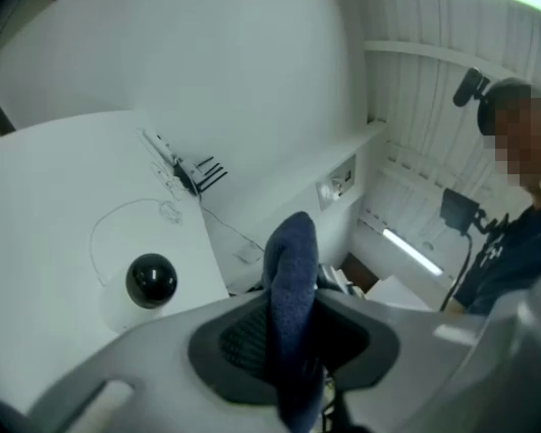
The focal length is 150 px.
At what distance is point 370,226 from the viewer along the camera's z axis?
309.2cm

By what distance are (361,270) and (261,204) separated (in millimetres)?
4235

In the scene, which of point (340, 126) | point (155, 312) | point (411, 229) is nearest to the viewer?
point (155, 312)

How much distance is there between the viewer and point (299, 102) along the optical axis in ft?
3.286

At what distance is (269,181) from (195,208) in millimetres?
748

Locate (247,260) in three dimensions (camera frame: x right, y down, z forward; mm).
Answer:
(-229, 425, 1451)

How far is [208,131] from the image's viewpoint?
0.872 meters

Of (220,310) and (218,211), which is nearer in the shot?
(220,310)

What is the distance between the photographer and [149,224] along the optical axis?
13.28 inches

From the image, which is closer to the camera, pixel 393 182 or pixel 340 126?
pixel 340 126

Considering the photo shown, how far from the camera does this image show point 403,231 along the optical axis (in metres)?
2.226

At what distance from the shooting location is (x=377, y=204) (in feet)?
8.170

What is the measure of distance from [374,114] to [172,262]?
227.3cm

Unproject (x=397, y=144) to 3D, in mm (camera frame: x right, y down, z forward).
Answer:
(1524, -885, 1394)

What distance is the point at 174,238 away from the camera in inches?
15.96

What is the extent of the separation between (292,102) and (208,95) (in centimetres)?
60.5

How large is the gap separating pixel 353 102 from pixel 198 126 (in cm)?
144.3

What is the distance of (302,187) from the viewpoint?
4.160 feet

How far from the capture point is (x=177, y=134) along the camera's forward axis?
794mm

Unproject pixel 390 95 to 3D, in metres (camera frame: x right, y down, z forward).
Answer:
(1.235, -1.287, 1.067)

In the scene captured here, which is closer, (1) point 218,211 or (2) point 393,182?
(1) point 218,211

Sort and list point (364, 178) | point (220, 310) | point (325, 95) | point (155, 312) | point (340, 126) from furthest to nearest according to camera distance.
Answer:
point (364, 178), point (340, 126), point (325, 95), point (155, 312), point (220, 310)

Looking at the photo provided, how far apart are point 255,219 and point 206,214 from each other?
1.294ft
